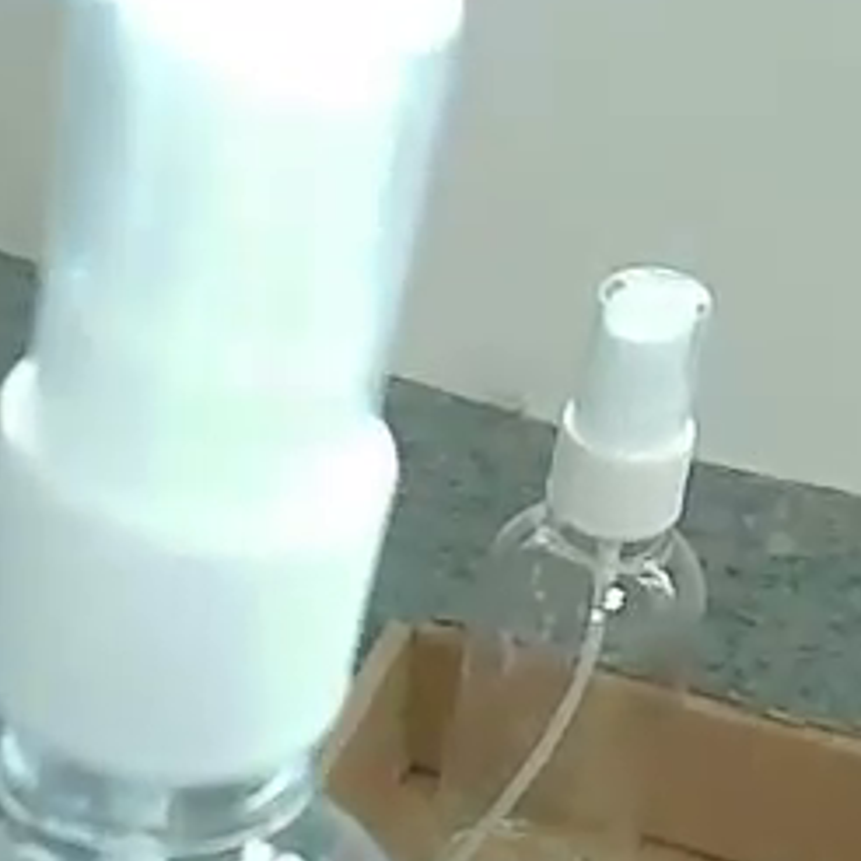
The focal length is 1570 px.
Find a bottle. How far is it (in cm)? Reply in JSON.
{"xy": [593, 582], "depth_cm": 27.4}
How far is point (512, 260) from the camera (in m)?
0.481
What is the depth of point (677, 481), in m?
0.261
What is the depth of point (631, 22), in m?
0.431
